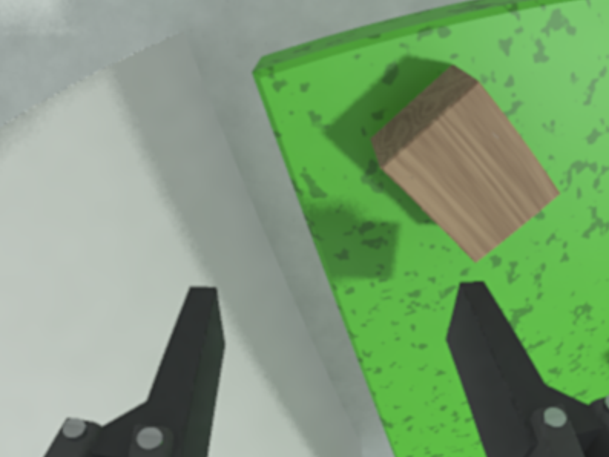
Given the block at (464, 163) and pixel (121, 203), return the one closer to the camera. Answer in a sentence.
That's the block at (464, 163).
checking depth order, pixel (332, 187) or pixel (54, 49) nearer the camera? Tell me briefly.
Pixel (332, 187), by the look of it.
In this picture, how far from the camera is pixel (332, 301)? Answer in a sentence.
It's roughly 102.8 cm from the lens.
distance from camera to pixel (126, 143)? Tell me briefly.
Close to 45.3 cm.
